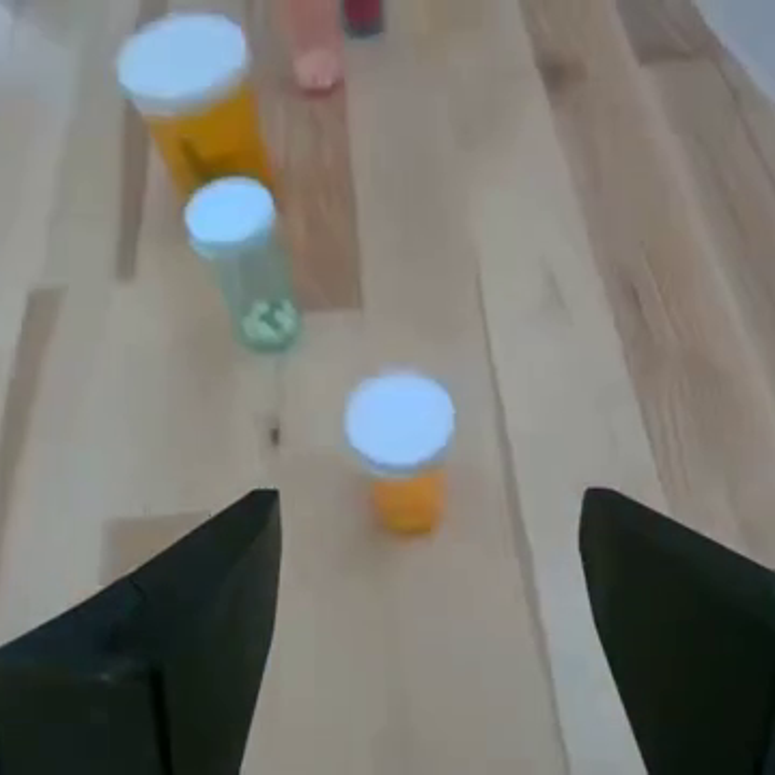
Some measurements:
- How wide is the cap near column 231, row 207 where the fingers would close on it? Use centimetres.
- I'd put it at 2.6 cm.
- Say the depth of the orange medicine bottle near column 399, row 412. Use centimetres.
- About 16.7 cm.
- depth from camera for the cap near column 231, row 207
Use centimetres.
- I'd estimate 20.7 cm.
